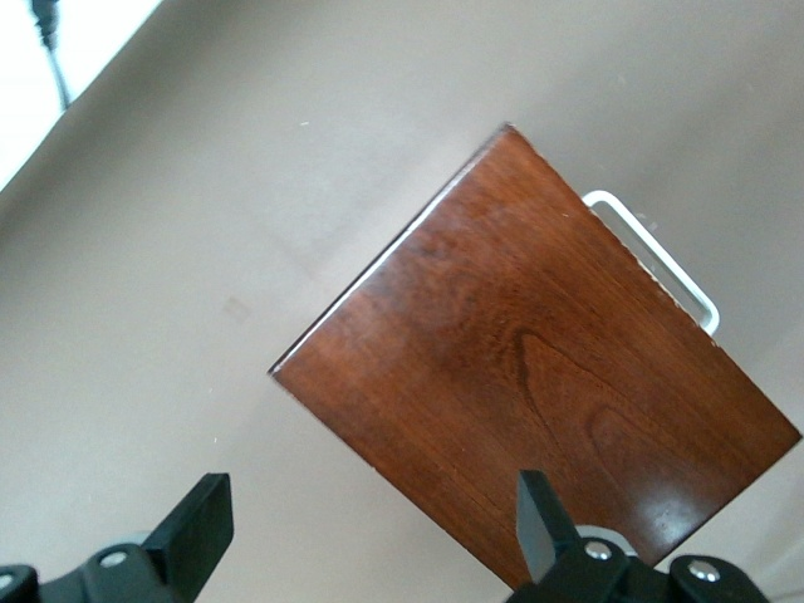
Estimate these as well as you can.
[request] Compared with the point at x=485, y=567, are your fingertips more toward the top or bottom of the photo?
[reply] The fingertips are closer to the top edge than the point at x=485, y=567.
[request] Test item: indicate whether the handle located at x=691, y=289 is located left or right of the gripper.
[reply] Looks like right.
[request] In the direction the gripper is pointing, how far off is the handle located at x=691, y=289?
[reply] Still 26 centimeters.
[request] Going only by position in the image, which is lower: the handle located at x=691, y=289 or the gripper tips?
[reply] The gripper tips are lower in the image.
